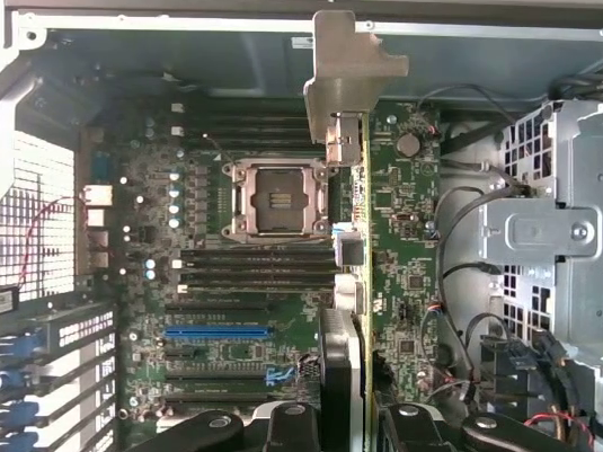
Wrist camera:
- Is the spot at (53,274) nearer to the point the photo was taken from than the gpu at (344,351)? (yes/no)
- no
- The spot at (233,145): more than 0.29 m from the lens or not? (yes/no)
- yes
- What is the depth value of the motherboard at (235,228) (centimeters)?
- 39.3 cm
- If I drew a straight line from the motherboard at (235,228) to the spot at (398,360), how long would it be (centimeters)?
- 18.8 cm
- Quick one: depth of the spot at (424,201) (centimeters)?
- 39.6 cm
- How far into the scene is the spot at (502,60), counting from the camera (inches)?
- 11.9 in
